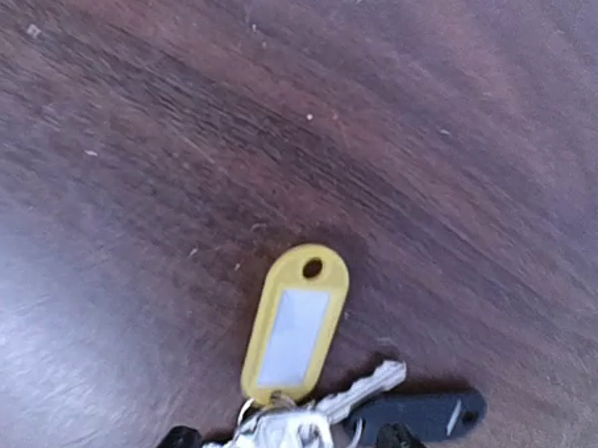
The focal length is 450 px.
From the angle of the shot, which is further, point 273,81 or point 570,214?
point 570,214

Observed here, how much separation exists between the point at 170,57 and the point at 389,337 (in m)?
0.098

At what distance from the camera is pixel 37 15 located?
3.75 inches

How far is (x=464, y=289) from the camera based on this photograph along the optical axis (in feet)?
0.426

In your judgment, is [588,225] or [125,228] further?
[588,225]

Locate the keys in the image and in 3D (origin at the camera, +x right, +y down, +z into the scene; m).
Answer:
(290, 438), at (-0.002, 0.063, 0.121)

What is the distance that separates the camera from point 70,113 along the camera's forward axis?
10.2cm

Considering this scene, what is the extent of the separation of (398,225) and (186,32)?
0.077m

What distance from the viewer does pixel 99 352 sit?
112 millimetres

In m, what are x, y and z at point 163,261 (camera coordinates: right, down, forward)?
(-0.035, 0.010, 0.112)

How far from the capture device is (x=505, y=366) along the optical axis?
138 mm

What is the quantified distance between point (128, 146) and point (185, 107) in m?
0.018

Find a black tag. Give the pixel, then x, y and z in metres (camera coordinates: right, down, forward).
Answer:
[422,413], at (0.039, 0.060, 0.129)

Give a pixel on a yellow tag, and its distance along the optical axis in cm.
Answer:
(297, 322), 11.7 cm

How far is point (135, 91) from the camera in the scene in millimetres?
104

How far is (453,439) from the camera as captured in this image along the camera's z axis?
0.139 m

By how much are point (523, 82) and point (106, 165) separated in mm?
125

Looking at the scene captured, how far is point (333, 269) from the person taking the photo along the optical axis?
118mm

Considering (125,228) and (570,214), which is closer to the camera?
(125,228)

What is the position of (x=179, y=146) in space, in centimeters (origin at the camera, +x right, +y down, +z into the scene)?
(-3.0, -1.9, 10.8)
